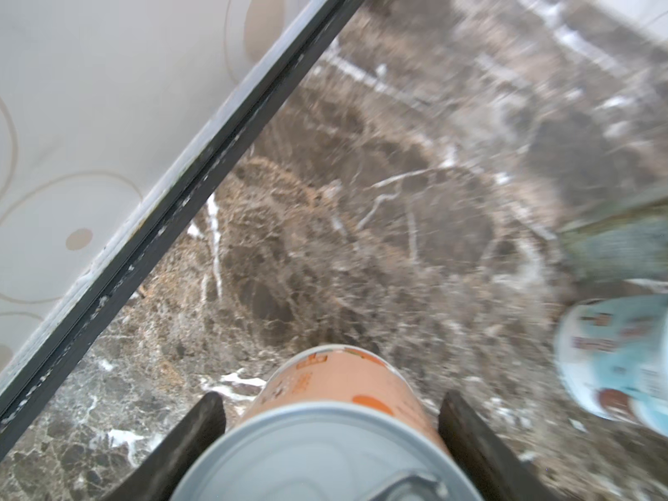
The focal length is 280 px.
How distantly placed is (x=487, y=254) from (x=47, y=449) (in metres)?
0.303

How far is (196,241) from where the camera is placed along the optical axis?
0.191m

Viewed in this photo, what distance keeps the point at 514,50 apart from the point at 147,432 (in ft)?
1.264

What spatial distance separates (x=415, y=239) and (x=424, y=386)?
0.093 m

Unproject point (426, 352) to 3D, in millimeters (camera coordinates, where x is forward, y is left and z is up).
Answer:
(189, -62, -64)

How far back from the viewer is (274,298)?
0.617 feet

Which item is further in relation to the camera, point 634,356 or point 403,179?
point 403,179

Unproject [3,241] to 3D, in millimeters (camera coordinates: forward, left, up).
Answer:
(159, 192, 5)

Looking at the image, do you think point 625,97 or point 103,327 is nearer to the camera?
point 103,327

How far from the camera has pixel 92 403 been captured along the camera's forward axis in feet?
0.550

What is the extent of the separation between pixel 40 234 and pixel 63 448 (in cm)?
12.3

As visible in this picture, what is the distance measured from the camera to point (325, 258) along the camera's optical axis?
19.6cm

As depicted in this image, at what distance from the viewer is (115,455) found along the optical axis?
163 mm

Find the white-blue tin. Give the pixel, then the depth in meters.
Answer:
[643,373], 0.146 meters

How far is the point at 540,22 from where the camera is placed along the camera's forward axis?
0.255 meters

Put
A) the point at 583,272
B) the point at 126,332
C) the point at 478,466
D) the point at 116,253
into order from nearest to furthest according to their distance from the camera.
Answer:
the point at 478,466 → the point at 126,332 → the point at 583,272 → the point at 116,253

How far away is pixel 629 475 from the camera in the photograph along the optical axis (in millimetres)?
184

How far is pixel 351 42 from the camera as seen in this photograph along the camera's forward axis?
9.22 inches
